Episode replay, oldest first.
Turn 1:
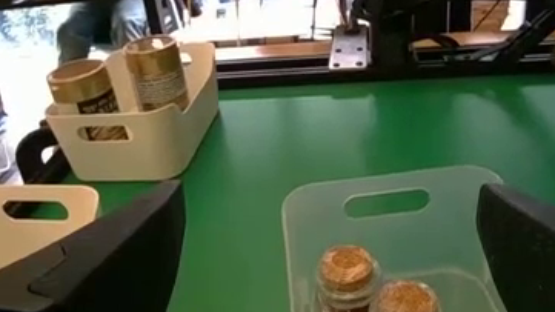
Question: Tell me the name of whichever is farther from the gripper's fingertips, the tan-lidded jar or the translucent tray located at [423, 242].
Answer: The translucent tray.

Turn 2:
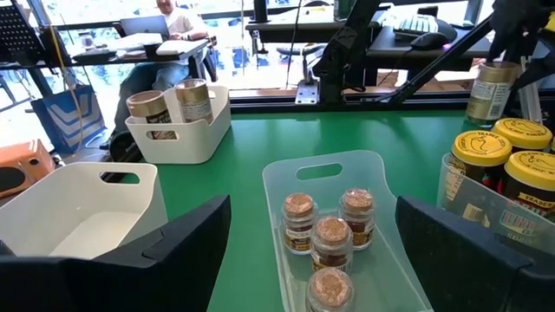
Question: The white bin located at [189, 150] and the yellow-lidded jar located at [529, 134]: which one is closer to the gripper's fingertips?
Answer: The yellow-lidded jar.

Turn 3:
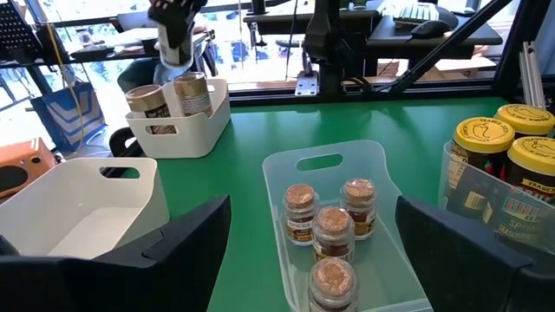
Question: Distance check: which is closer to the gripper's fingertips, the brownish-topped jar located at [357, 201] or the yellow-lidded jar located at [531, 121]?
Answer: The brownish-topped jar.

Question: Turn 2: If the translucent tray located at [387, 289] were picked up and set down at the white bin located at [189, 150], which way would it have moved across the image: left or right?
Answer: Left.

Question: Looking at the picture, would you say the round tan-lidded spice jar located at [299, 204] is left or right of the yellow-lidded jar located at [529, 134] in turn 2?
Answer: Left.

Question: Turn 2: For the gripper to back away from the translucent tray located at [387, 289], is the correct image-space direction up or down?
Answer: Up.

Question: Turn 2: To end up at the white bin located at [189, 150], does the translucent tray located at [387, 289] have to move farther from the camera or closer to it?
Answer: Farther.

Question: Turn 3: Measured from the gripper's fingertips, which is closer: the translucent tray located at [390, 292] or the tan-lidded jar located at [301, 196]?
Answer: The tan-lidded jar.

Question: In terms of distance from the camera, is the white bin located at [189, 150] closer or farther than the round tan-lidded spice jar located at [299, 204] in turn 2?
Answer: Farther.

